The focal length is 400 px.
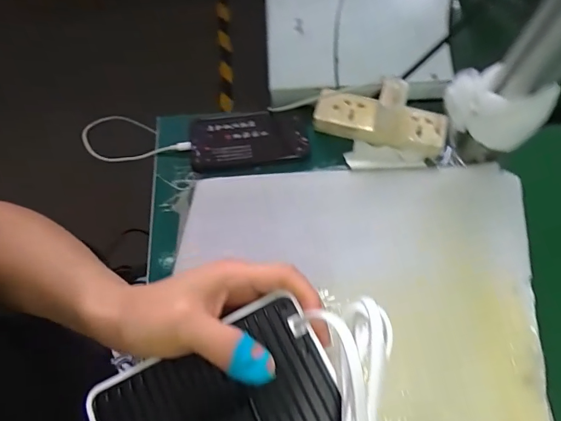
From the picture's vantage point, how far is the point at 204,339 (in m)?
0.235

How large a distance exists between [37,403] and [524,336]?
20.50 inches

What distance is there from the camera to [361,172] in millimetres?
519

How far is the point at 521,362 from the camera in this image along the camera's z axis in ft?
1.392

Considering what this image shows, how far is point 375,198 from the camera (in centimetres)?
51.4

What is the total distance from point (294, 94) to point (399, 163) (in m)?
0.166

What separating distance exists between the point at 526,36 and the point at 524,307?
286 millimetres

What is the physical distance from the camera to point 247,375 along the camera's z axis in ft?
0.766

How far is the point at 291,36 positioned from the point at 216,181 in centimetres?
24.2

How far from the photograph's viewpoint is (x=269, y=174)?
1.730ft

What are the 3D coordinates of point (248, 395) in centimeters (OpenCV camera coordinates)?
(-2.0, 11.6, 25.5)

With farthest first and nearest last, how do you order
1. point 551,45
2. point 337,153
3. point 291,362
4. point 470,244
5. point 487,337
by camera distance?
point 337,153, point 470,244, point 487,337, point 551,45, point 291,362

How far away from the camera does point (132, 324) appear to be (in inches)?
9.91

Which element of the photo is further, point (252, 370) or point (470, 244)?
point (470, 244)

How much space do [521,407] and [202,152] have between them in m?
0.472

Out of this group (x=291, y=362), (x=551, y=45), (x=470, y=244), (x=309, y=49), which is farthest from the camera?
(x=309, y=49)

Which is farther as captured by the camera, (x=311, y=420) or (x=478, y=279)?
(x=478, y=279)

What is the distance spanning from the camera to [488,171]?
49.2cm

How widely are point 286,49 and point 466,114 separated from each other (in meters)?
0.282

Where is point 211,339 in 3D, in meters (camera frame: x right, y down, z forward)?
(-0.040, 0.074, 0.235)

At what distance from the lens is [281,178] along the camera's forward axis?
1.725ft

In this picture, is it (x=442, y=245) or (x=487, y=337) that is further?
(x=442, y=245)

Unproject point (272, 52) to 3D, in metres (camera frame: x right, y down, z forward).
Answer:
(-0.012, -0.230, 0.589)
